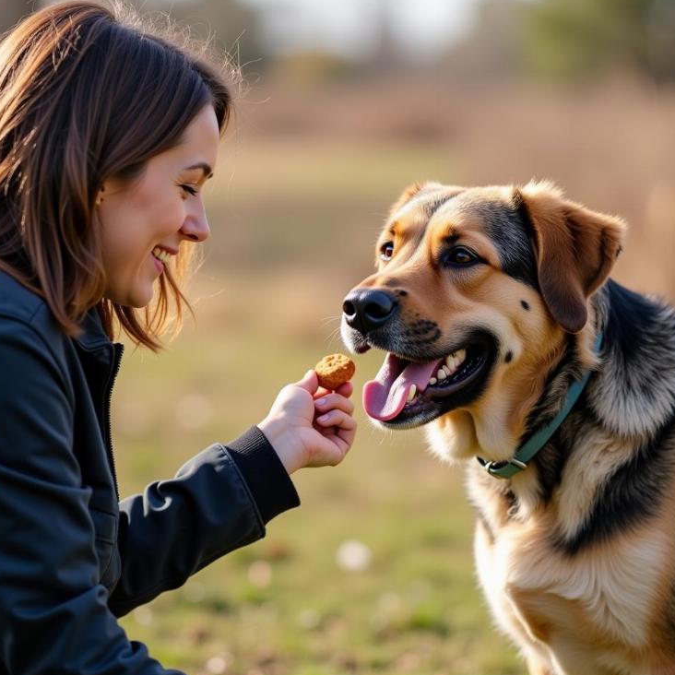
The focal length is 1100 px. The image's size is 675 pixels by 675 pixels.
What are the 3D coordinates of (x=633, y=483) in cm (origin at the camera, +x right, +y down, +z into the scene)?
(96, 47, 357)

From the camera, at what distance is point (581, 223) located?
3.77 meters

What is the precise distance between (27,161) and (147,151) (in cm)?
32

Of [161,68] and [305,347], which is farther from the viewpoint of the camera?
[305,347]

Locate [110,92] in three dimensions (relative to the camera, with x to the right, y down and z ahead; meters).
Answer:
(-0.57, -0.62, 2.76)

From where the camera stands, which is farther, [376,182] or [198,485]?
[376,182]

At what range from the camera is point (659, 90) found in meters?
15.2

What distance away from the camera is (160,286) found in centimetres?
362

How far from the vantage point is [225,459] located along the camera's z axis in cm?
307

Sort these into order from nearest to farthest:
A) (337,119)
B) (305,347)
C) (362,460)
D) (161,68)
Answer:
(161,68)
(362,460)
(305,347)
(337,119)

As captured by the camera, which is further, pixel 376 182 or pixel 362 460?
pixel 376 182

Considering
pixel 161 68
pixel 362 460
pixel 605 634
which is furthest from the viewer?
pixel 362 460

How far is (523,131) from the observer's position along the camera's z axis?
15.6 meters

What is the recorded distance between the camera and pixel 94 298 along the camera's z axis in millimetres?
2735

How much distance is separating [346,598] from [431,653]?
874mm

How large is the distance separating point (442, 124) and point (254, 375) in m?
25.9

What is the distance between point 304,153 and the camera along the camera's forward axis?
3579 centimetres

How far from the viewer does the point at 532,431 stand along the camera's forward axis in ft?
12.2

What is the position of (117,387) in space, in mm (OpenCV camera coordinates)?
(-2238, 511, 11176)

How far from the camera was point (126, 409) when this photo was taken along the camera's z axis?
33.9ft

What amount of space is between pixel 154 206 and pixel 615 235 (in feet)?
5.46

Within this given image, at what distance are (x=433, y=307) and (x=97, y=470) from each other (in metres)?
1.41

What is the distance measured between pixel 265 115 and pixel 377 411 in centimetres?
3260
